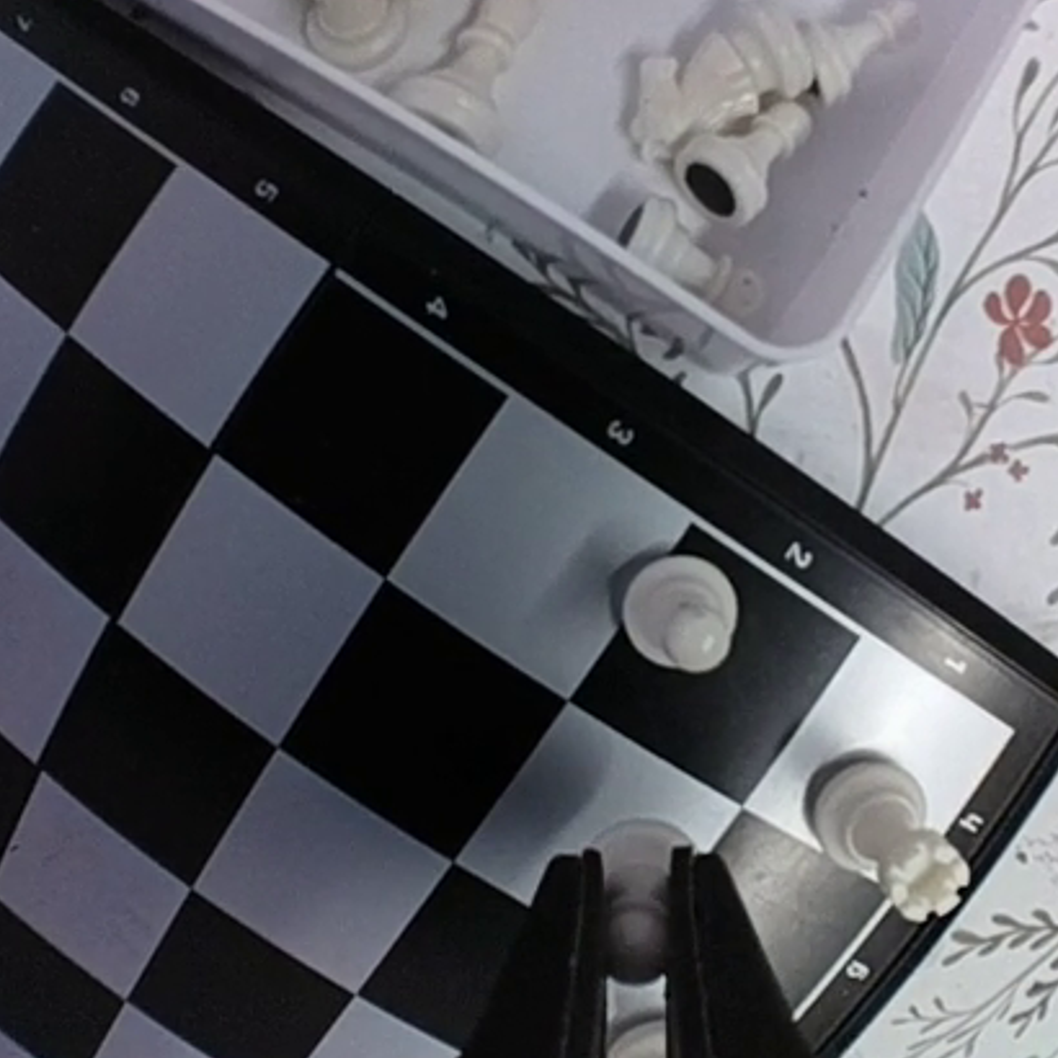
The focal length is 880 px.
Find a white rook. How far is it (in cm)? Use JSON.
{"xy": [894, 834], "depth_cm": 11.2}
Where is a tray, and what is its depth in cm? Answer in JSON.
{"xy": [847, 277], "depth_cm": 11.6}
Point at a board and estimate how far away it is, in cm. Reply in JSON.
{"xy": [205, 483], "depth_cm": 11.9}
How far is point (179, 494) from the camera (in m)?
0.119
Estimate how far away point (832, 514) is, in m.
0.128
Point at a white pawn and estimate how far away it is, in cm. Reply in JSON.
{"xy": [679, 605], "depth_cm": 11.9}
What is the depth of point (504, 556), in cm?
12.3
